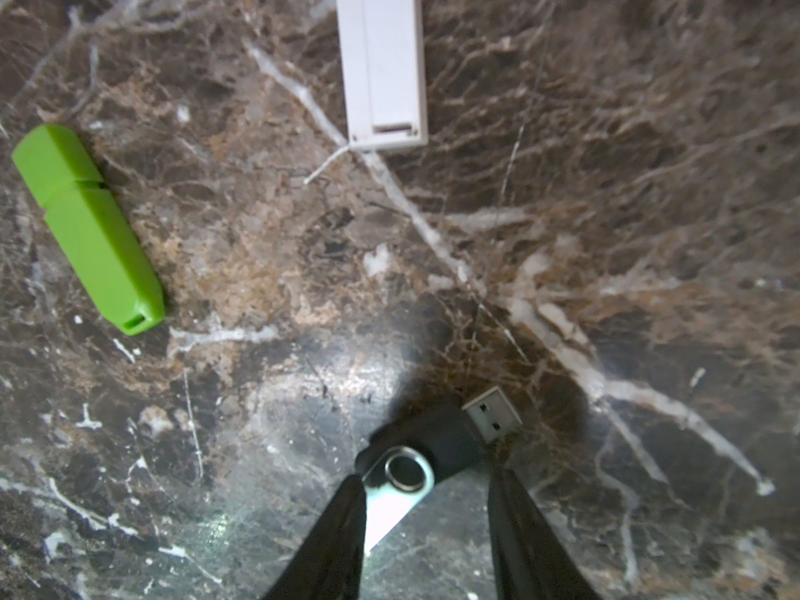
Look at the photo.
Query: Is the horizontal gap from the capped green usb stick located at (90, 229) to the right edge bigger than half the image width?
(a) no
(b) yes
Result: b
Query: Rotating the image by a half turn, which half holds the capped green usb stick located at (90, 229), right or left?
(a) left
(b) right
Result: b
